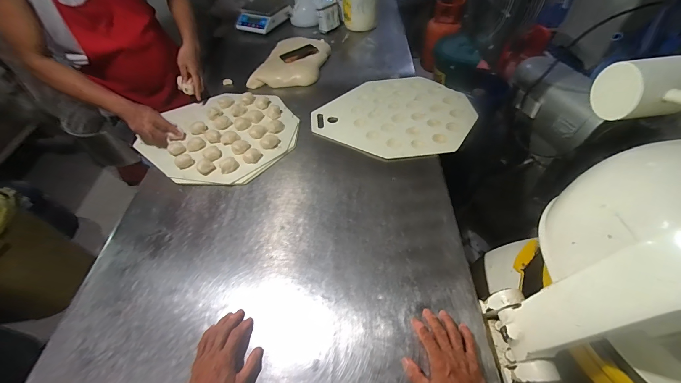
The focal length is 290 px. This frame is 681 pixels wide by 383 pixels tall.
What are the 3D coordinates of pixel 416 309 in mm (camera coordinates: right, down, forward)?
(148, 229, 553)

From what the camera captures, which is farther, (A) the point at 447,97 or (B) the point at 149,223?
(A) the point at 447,97

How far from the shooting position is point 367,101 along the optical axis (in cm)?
94.1

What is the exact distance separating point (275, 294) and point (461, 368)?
35.9cm

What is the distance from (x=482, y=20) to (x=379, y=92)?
1.425 feet

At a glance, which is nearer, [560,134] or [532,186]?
[560,134]

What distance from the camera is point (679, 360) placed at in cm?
36.9

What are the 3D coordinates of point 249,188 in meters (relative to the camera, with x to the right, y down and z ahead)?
(-0.247, -0.009, 0.780)

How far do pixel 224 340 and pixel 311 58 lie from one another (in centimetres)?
99.4

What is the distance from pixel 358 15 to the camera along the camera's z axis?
1243 mm

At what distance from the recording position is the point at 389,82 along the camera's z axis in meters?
0.981

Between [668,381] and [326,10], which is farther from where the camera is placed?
[326,10]

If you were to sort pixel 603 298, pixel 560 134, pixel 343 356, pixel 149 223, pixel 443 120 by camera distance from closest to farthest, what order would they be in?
pixel 603 298 < pixel 343 356 < pixel 149 223 < pixel 443 120 < pixel 560 134

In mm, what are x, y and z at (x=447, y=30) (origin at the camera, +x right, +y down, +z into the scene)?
(826, -1243, 2200)

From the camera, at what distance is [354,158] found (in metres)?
0.815

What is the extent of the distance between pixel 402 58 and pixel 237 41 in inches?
29.88

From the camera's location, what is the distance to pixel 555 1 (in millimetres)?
1881

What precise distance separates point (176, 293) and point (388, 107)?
76.5 centimetres

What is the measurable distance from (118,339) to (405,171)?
2.384ft

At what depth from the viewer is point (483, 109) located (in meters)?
1.071

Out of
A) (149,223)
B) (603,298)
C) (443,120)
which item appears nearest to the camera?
(603,298)

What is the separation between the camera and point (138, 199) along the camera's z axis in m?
0.765

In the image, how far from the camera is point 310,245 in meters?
0.663
